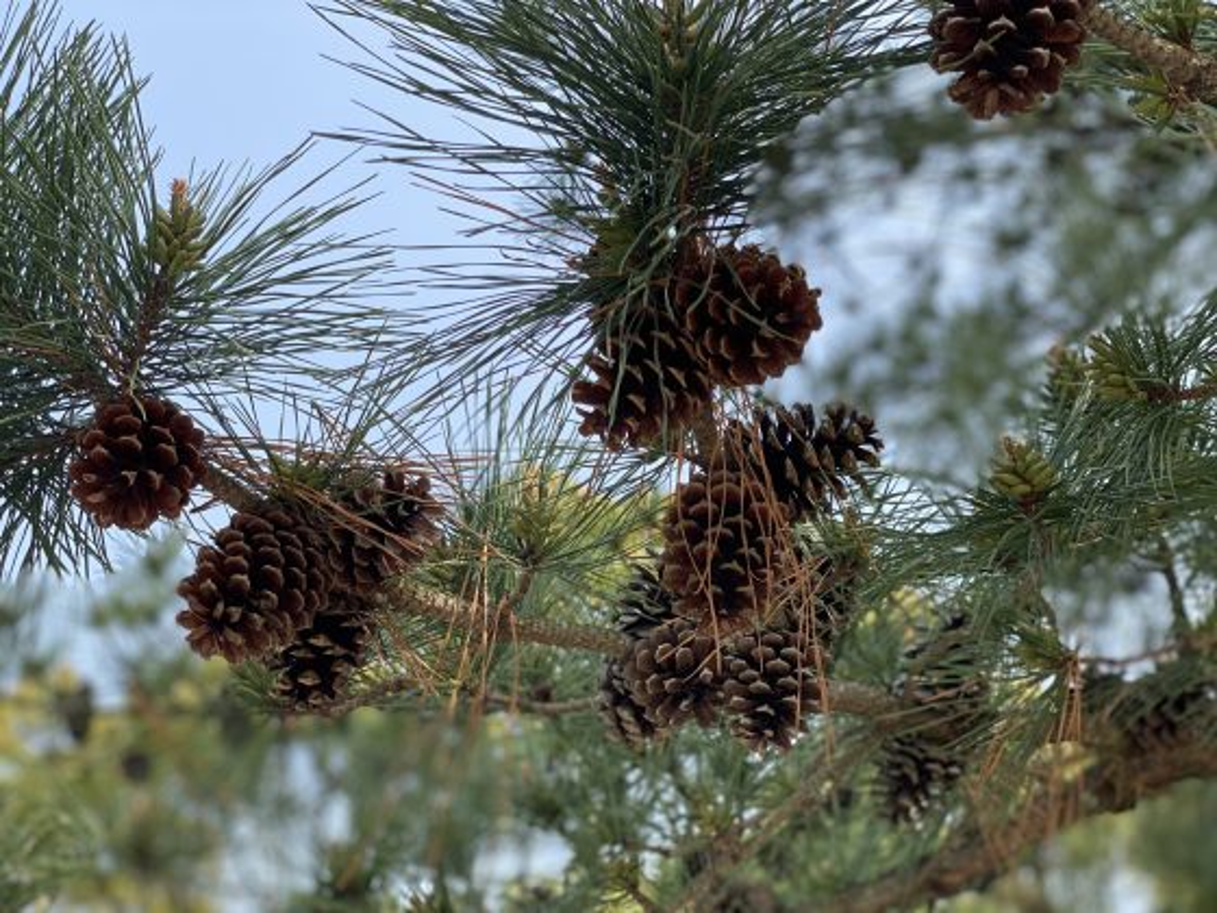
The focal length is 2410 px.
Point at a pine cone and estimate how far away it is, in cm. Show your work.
Location: (722, 551)
Edges: (722, 470), (722, 633)
Span in pixels = 633 - 470 = 163 px
Physical span ~ 7.5 cm
Distance from the camera = focal length * physical span / span in pixels = 2410 * 7.5 / 163 = 110.9 cm
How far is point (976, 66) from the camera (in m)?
1.03
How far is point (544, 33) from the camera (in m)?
1.06
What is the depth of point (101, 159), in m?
1.12
